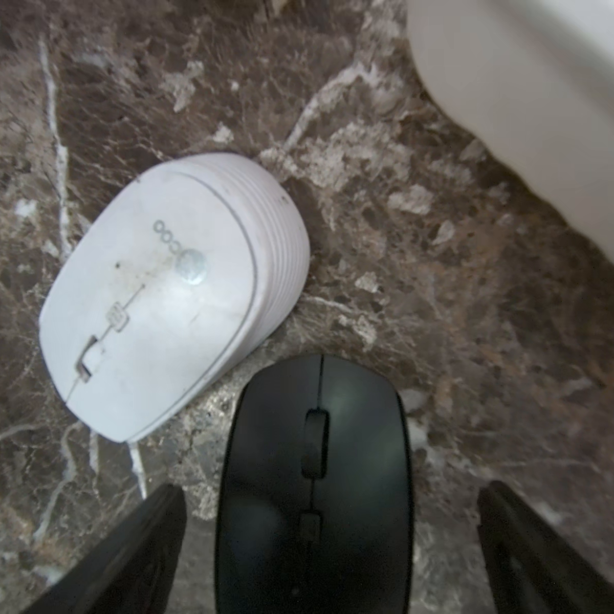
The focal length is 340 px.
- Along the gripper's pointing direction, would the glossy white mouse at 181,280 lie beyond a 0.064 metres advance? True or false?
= False
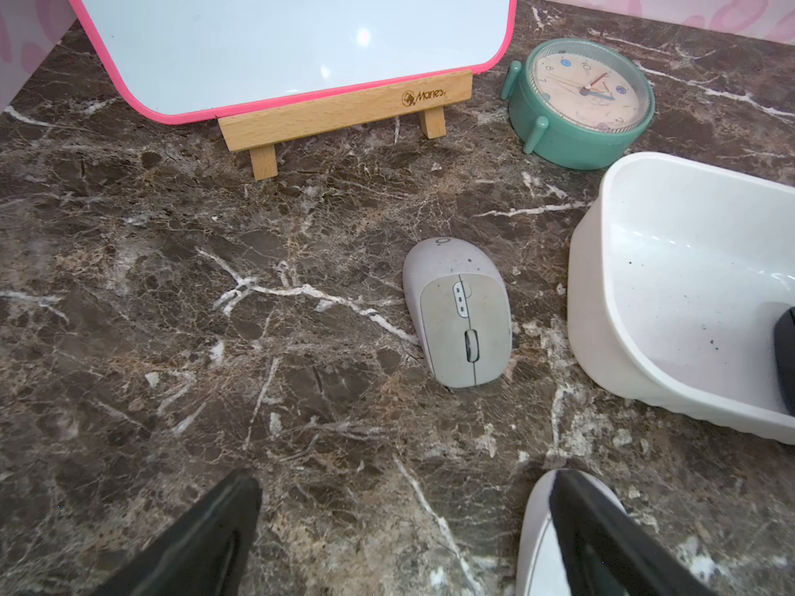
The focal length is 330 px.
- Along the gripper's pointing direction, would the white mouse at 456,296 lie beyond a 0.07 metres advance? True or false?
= True
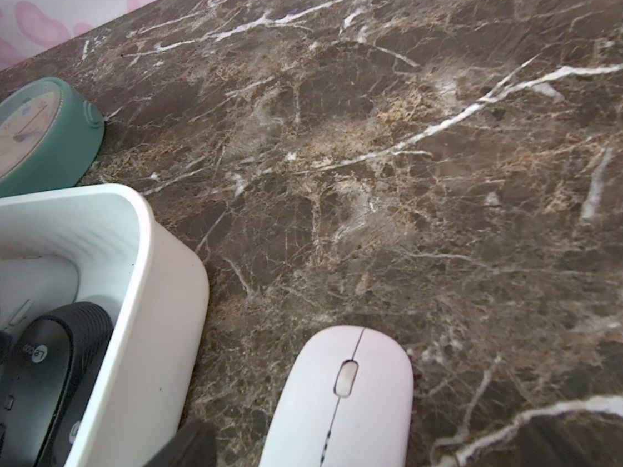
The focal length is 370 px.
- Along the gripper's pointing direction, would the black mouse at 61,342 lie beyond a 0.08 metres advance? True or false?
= True
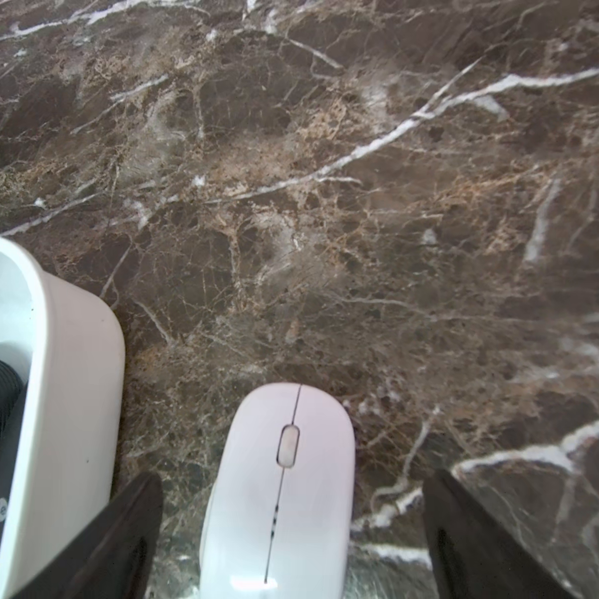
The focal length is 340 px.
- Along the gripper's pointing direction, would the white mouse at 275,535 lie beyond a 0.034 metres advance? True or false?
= False
